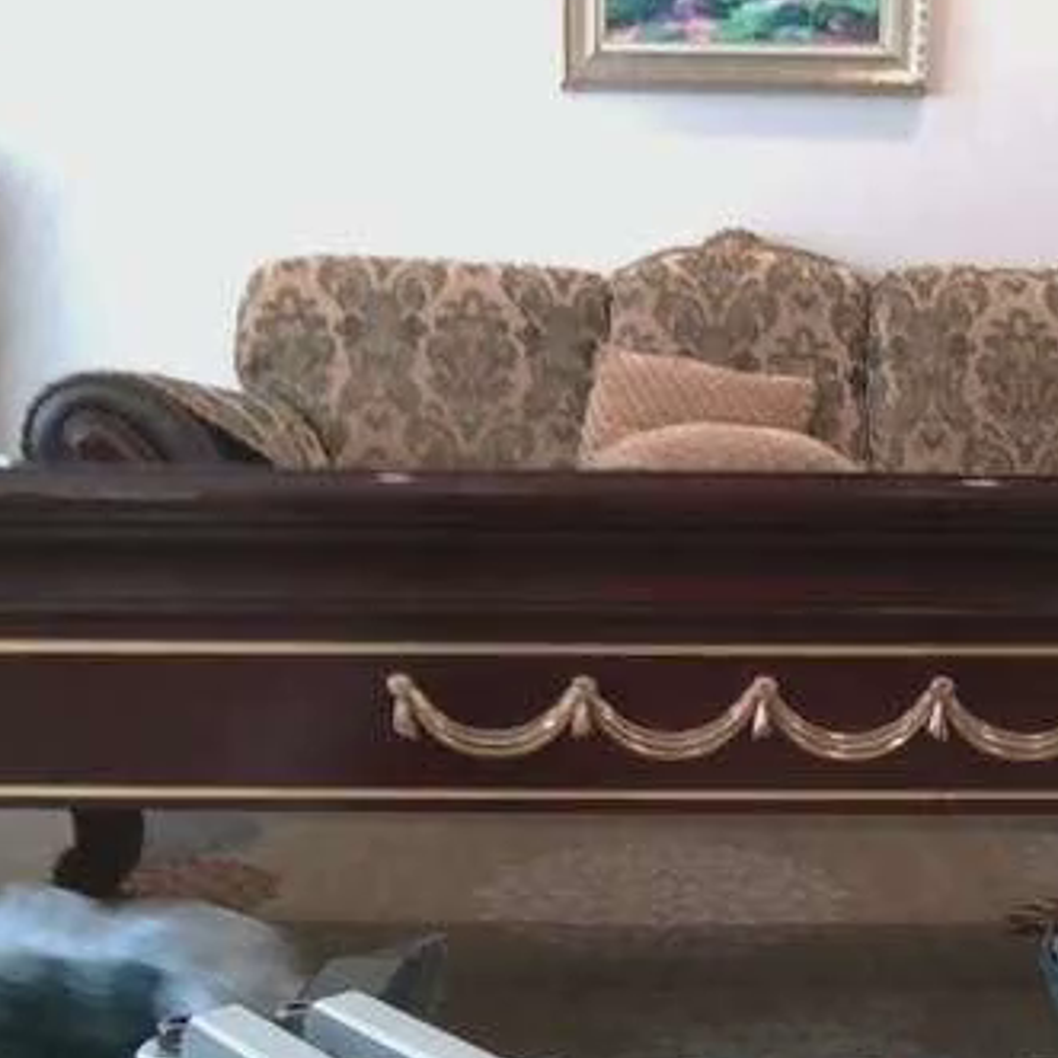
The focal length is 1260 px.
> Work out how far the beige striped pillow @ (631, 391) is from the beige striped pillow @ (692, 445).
19.2in
